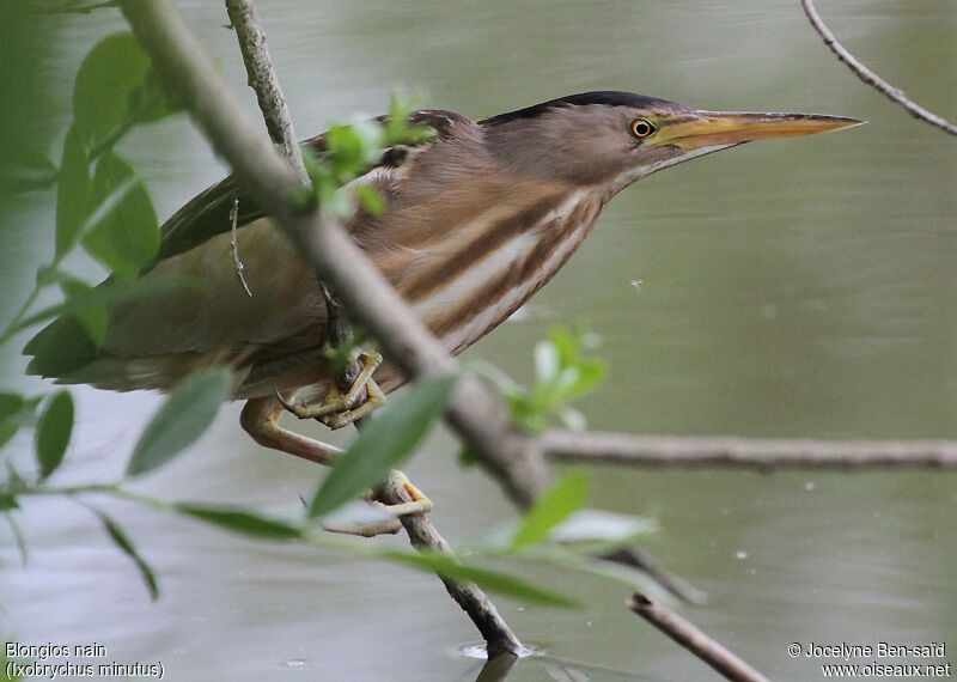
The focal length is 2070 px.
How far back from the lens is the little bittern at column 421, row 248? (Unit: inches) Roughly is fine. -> 20 inches.
